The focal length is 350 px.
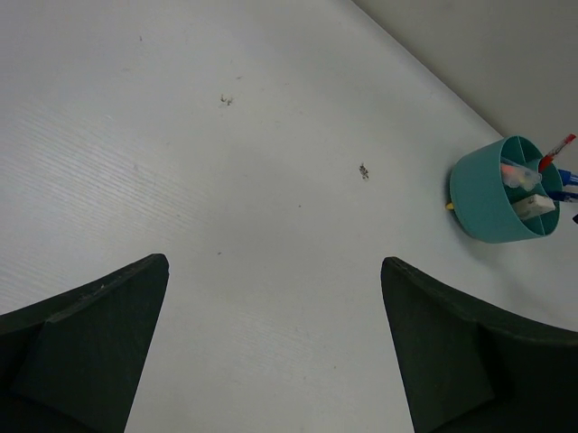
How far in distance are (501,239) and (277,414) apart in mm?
394

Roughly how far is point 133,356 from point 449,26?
611 mm

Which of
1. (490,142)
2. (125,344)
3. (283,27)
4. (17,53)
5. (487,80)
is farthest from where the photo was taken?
(490,142)

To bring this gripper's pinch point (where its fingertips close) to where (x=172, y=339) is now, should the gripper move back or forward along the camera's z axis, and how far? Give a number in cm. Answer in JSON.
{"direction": "forward", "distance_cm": 16.0}

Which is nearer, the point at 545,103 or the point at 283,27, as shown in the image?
the point at 283,27

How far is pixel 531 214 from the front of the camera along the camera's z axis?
1.563ft

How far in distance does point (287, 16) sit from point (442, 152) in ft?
1.03

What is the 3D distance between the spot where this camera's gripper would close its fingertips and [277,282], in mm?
226

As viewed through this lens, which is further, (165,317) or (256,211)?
(256,211)

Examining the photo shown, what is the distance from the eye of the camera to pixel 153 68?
14.03 inches

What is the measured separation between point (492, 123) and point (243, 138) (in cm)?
51.9

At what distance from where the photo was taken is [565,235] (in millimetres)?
706

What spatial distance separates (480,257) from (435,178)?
146mm

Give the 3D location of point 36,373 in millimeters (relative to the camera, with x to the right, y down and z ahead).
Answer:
(-52, 32, 73)

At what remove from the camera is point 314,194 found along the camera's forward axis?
42.0cm

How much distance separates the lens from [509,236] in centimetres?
49.1

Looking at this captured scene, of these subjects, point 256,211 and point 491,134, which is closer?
point 256,211

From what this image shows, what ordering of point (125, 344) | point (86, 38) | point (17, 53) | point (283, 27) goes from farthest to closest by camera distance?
point (283, 27) → point (86, 38) → point (17, 53) → point (125, 344)

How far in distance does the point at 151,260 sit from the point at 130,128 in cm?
24.2

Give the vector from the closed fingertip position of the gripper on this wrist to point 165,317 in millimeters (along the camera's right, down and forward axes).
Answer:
(-100, 68, 161)

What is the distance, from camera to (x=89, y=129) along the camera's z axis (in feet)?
1.03

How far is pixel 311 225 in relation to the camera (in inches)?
16.06

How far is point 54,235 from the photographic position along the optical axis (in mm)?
283

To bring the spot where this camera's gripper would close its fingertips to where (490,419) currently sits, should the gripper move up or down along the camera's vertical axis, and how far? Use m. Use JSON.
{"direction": "down", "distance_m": 0.024}

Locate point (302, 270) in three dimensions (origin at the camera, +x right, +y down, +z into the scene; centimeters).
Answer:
(1.8, 5.3, 38.8)

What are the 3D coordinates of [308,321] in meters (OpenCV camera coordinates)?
(0.025, 0.107, 0.378)

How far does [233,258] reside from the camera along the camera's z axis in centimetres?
35.3
